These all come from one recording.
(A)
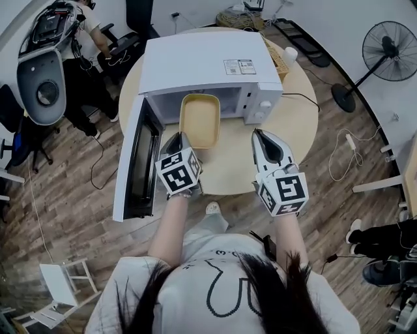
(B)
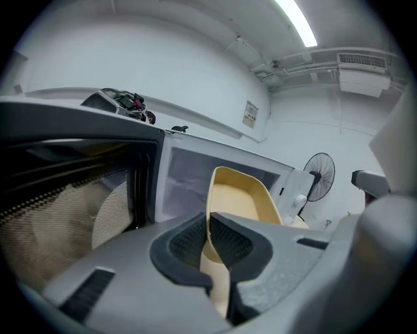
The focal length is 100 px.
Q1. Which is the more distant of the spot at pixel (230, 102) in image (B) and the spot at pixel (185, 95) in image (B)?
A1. The spot at pixel (230, 102) in image (B).

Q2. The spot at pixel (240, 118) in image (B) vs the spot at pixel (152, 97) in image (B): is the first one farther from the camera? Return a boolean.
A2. true

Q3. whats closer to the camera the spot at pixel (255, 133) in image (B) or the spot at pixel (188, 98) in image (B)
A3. The spot at pixel (188, 98) in image (B), it seems.

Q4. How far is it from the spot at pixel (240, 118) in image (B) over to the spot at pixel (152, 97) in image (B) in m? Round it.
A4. Somewhere around 1.7 meters.

